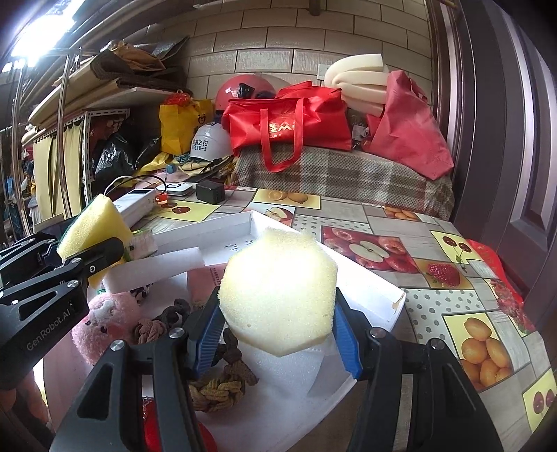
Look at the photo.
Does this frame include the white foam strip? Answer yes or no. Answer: Yes.
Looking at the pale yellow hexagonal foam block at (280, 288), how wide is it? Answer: ~6.0 cm.
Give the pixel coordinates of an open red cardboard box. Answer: I don't see any open red cardboard box in this image.
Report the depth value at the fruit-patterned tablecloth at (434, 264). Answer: ~29.7 cm.
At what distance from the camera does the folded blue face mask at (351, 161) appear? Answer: I can't see the folded blue face mask here.
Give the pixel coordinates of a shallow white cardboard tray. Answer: (376, 284)
